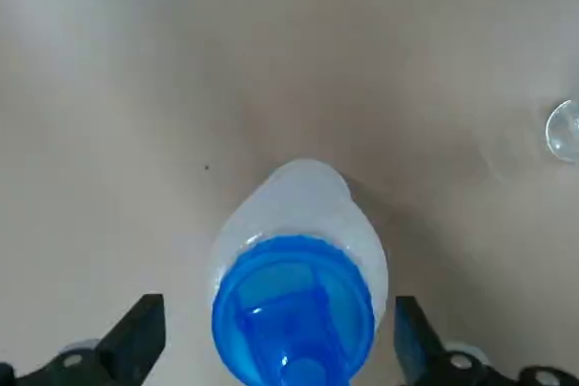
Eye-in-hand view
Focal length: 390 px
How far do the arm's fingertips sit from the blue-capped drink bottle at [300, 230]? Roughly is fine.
3 centimeters
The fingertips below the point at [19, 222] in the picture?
yes
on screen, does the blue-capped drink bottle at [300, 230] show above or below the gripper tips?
above
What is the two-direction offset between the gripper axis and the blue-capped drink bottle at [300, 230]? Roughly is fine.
right: 1 centimeter / up: 3 centimeters
